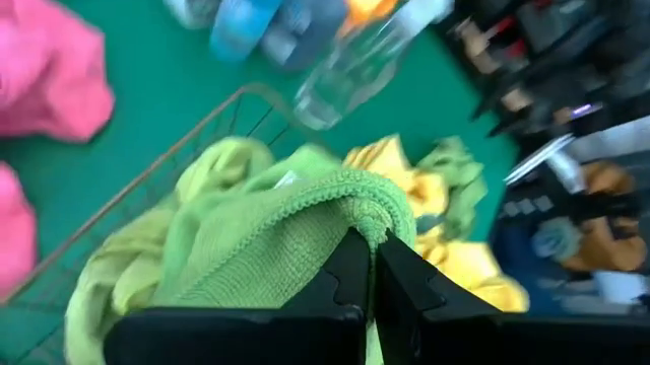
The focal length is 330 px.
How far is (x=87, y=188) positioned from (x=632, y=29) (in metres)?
0.702

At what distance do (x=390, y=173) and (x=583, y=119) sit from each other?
1.640 ft

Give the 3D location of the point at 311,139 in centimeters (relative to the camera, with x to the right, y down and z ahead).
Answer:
(-2.5, -7.0, 49.6)

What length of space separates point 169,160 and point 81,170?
3.33 inches

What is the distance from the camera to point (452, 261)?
1.428 feet

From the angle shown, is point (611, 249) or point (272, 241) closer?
point (272, 241)

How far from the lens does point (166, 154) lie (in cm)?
38.4

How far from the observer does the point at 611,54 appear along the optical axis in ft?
1.514

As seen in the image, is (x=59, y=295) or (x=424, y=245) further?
(x=424, y=245)

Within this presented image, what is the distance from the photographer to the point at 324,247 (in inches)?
4.23

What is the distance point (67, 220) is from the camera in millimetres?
323

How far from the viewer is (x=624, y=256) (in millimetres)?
1127

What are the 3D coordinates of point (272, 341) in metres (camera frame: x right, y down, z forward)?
(-0.006, 0.017, 0.036)

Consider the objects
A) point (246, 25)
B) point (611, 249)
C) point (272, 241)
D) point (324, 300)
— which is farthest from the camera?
point (611, 249)

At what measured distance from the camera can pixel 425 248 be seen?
0.440 m

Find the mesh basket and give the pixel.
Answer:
(218, 122)

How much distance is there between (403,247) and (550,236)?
134.0cm

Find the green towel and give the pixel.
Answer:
(355,215)

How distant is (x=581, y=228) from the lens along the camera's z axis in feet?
3.729
